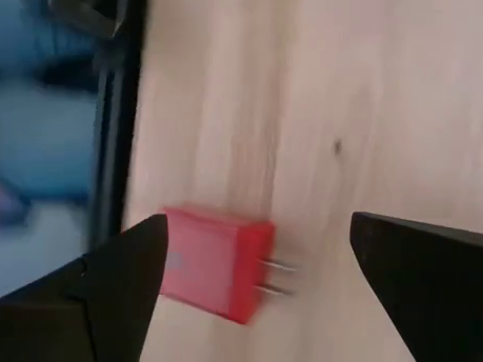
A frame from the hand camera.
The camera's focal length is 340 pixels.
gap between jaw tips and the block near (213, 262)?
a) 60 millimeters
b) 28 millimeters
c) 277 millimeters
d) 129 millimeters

a

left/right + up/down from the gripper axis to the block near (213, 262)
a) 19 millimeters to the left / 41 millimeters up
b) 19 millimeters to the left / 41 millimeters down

b

